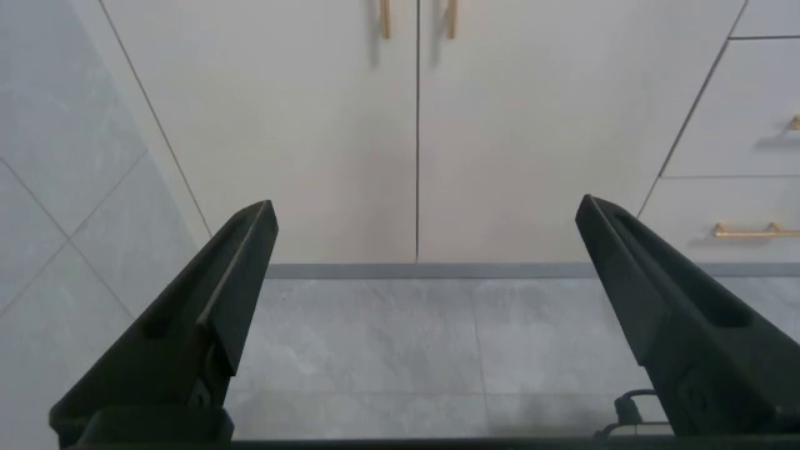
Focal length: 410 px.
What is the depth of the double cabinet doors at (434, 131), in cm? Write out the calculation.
Actual size ≈ 72.2 cm
Edge pixels: (165, 131), (678, 131)
Size in the image = 678 − 165 = 513 px
Depth = focal length × actual size / size in the image = 410 × 72.2 / 513 = 57.7 cm
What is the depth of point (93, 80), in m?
0.475
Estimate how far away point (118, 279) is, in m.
0.510
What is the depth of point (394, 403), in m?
0.718
